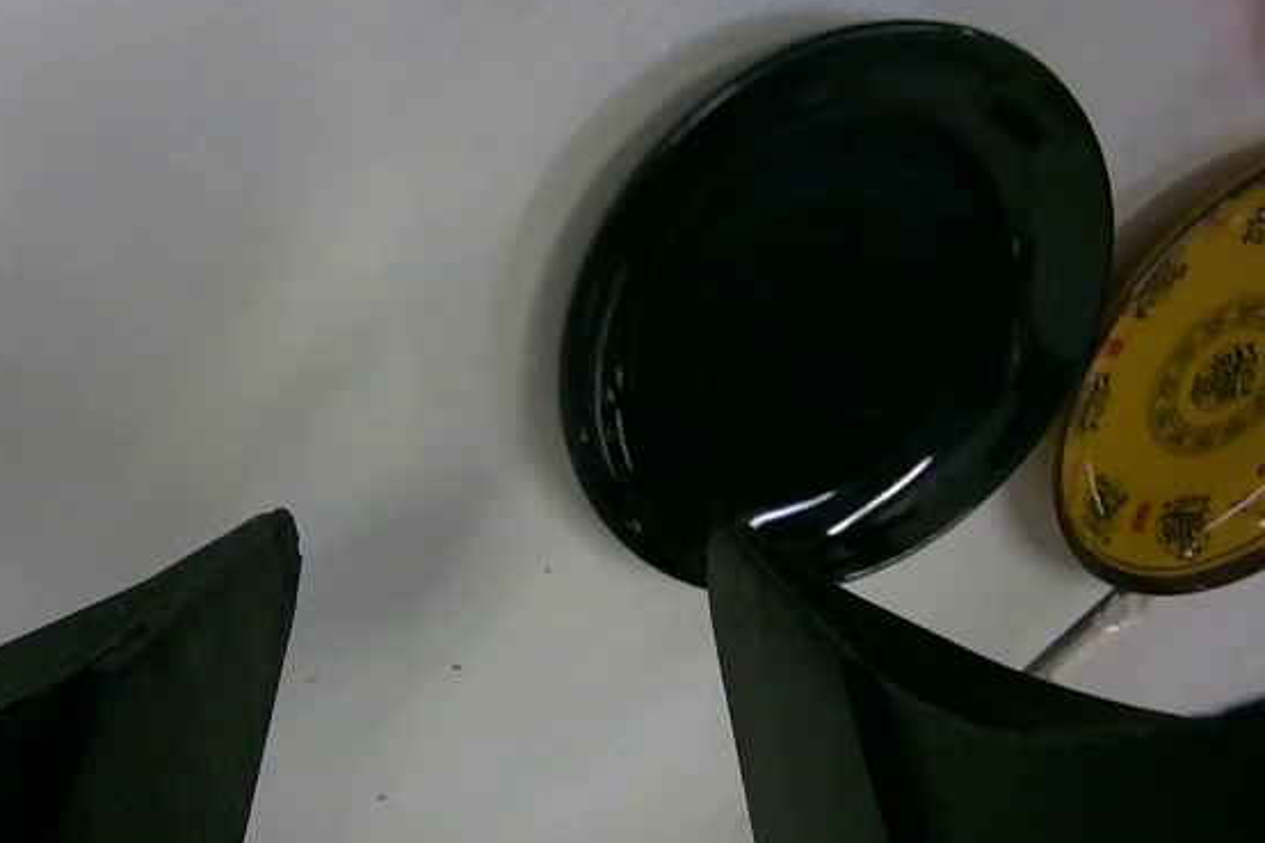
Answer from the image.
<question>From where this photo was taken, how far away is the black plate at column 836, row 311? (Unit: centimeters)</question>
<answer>23.2 centimeters.</answer>
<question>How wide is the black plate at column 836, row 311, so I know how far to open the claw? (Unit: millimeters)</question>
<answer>150 millimeters.</answer>
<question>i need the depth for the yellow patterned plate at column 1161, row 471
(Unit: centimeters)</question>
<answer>29.4 centimeters.</answer>
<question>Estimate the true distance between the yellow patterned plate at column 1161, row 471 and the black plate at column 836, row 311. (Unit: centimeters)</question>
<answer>15.0 centimeters.</answer>
